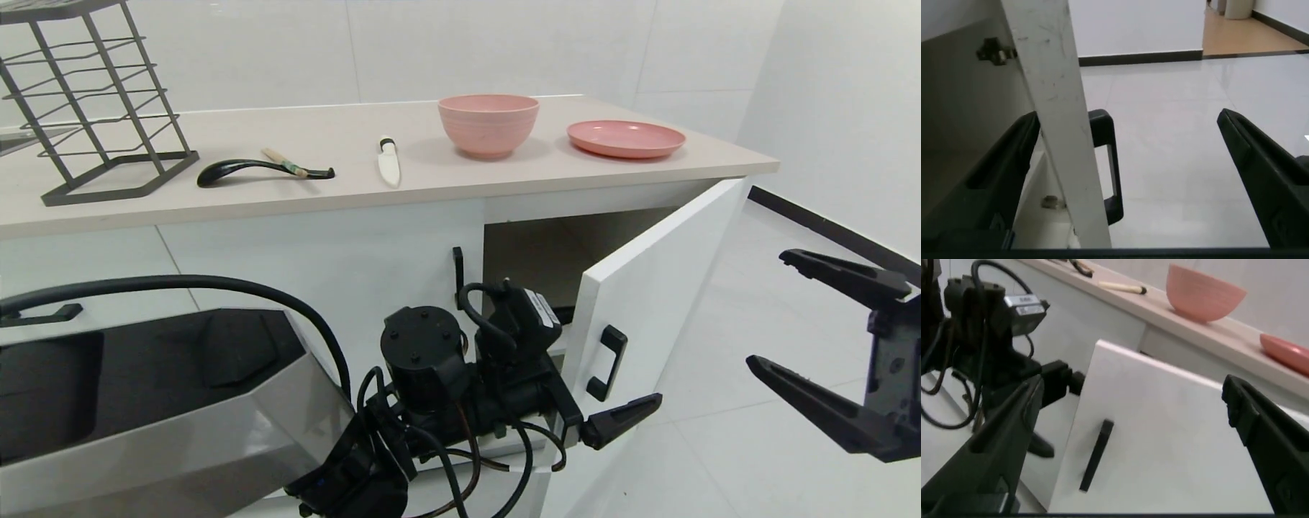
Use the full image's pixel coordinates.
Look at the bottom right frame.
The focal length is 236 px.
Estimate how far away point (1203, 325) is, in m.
0.411
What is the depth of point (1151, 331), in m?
0.380
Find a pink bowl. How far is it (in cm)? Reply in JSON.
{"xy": [1205, 293], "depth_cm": 36.9}
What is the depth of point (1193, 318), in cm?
41.0
